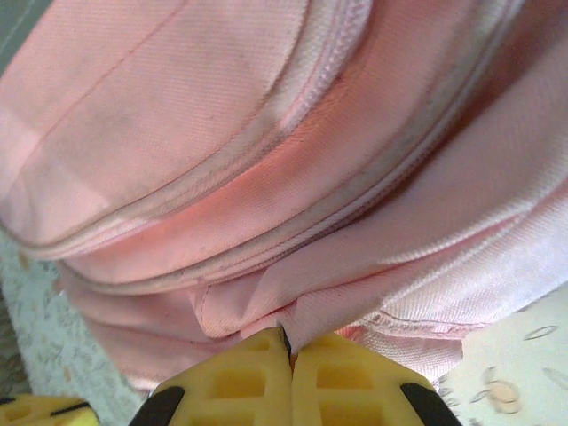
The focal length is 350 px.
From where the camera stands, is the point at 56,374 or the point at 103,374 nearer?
the point at 103,374

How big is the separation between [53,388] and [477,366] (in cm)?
55.1

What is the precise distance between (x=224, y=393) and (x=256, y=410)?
1.6 centimetres

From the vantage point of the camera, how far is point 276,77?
0.09 m

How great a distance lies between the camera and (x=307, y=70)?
0.289 feet

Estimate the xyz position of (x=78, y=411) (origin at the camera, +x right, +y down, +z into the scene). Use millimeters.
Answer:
(-101, 96, 166)

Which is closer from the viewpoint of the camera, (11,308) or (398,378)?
(398,378)

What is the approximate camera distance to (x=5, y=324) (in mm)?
577

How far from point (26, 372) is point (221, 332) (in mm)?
663

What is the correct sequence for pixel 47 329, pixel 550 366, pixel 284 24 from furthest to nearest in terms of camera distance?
pixel 47 329, pixel 550 366, pixel 284 24

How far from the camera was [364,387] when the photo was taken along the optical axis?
0.07 meters

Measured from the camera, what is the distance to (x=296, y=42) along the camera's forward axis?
0.277 ft

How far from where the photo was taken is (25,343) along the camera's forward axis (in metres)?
0.52

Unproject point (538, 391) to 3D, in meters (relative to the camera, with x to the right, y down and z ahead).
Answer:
(0.094, 0.067, 0.128)

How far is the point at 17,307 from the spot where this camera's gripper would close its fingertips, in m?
0.59

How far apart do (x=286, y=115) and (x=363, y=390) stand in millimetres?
68

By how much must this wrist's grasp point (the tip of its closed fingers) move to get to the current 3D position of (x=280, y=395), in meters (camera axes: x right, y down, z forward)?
(-0.002, -0.004, -0.033)

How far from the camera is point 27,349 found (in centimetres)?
51.6

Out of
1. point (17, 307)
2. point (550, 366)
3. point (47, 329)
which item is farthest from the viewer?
point (17, 307)

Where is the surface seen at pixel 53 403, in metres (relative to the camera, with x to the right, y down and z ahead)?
(-0.116, 0.095, 0.170)

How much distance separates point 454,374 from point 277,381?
11.5cm

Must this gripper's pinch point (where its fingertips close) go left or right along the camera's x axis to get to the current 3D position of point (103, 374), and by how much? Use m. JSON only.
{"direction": "left", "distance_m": 0.196}

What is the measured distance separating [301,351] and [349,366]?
1.1 cm

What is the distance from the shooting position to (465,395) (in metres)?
0.14

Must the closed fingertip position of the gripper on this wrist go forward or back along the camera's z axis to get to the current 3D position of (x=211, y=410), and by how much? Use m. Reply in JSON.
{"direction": "back", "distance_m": 0.036}

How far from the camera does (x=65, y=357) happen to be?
1.396ft

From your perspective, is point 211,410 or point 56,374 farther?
point 56,374
